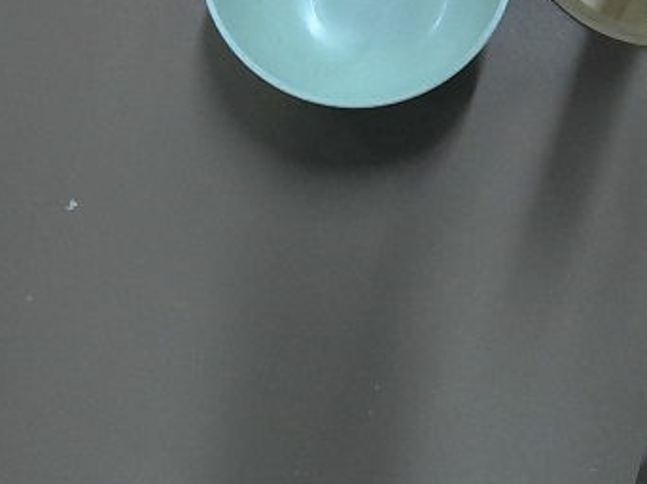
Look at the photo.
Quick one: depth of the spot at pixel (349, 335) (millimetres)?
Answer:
416 millimetres
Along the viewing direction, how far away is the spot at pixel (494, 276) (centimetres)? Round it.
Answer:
41 centimetres
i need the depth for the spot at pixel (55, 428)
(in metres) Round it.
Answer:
0.43 metres
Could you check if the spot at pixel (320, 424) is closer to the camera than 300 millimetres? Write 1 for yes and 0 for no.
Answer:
0
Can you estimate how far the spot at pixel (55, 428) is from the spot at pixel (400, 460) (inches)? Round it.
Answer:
6 inches
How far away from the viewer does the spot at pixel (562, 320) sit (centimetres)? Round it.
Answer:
40 centimetres
